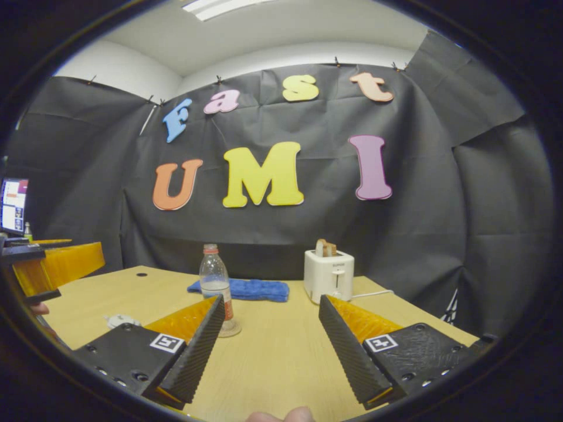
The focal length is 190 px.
closer one? the surface at (x=118, y=241) / the bottle at pixel (x=215, y=276)
[1] the bottle at pixel (x=215, y=276) [2] the surface at (x=118, y=241)
[1] the bottle at pixel (x=215, y=276)
Depth to the surface at (x=291, y=209), please.
[1] 0.78 meters [2] 1.11 meters
[1] 0.78 meters
For this image, determine the depth of the surface at (x=429, y=183).
[1] 0.16 meters [2] 0.32 meters [3] 0.63 meters [4] 1.24 meters
[3] 0.63 meters
Quick one: the surface at (x=423, y=247) or the surface at (x=352, y=86), which is farther out from the camera?
[1] the surface at (x=423, y=247) [2] the surface at (x=352, y=86)
[2] the surface at (x=352, y=86)
What's the distance from my viewpoint to the surface at (x=277, y=184)?
[1] 1.24 meters [2] 0.81 meters [3] 1.89 meters
[2] 0.81 meters
